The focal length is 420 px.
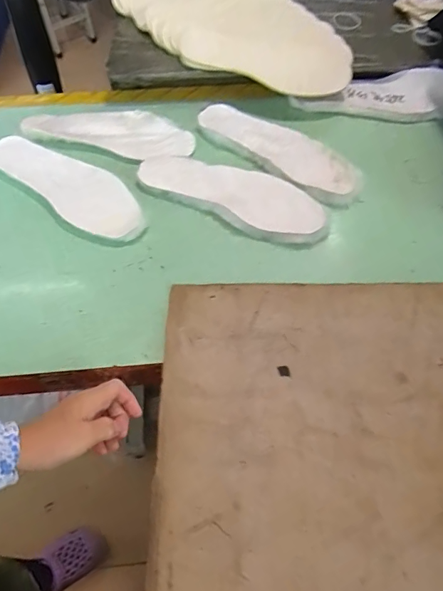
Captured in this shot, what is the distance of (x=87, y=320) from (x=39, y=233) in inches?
6.31

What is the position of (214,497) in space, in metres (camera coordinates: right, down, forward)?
(-0.007, 0.202, 0.424)

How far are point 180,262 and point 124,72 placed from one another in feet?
1.180

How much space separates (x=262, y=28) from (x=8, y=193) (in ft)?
1.782

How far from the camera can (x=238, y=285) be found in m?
0.551

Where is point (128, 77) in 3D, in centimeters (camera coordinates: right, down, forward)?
(-15.3, -36.0, 70.1)

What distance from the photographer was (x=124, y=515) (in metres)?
1.068

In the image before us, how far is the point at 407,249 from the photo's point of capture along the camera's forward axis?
583mm

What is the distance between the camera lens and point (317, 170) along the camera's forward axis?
62.9cm

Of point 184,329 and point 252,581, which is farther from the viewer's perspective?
point 184,329

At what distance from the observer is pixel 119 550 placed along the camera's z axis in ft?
3.382

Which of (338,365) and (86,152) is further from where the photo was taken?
(86,152)

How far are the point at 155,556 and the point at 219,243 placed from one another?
375 mm

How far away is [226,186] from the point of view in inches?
24.80

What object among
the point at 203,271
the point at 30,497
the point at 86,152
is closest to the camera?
the point at 203,271

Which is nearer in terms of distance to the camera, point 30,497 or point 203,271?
point 203,271

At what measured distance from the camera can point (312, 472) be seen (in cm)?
44.0

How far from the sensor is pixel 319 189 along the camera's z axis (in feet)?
2.010

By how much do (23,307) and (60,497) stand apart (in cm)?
74.1

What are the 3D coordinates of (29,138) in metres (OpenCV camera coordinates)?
(-0.303, -0.248, 0.670)

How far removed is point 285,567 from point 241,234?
1.287ft

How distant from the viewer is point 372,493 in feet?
1.411

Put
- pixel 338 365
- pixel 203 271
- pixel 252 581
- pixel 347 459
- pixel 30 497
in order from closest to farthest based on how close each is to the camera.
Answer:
1. pixel 252 581
2. pixel 347 459
3. pixel 338 365
4. pixel 203 271
5. pixel 30 497
